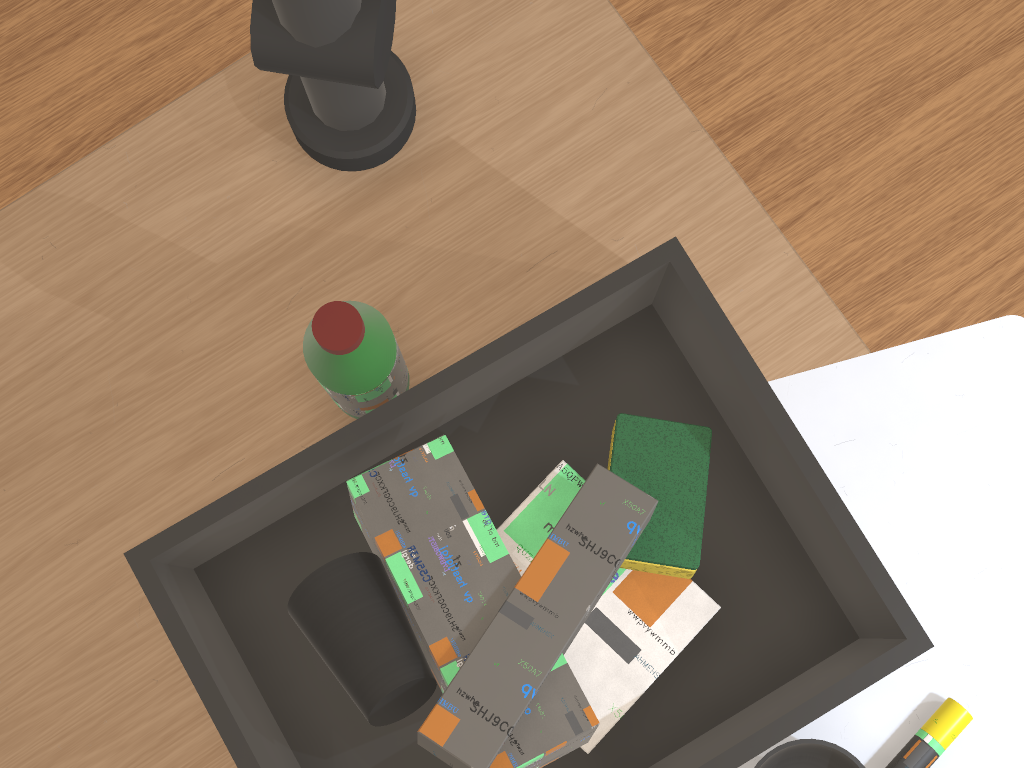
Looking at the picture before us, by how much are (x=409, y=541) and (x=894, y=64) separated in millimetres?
1235

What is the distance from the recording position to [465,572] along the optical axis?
2.733 ft

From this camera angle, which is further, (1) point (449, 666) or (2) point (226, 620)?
(2) point (226, 620)

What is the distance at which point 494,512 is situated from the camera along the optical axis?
0.97 meters

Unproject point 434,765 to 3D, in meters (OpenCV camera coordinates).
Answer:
(-0.053, 0.260, 0.937)

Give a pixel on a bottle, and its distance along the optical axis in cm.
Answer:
(355, 356), 83.0 cm

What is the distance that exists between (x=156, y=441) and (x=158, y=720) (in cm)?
19.4

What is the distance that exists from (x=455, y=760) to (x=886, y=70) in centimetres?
130.6

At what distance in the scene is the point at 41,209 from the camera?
1012 millimetres

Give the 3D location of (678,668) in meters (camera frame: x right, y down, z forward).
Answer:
(0.115, 0.196, 0.948)

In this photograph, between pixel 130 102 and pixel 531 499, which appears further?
pixel 130 102

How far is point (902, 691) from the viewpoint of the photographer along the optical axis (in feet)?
3.11

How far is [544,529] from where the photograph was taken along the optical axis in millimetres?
909

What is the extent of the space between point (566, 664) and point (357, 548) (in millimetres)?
212

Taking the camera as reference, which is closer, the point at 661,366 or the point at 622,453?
the point at 622,453

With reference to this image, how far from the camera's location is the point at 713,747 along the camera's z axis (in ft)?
2.83

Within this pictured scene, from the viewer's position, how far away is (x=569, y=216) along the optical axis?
3.312 ft

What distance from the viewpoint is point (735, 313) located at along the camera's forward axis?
99.6 centimetres
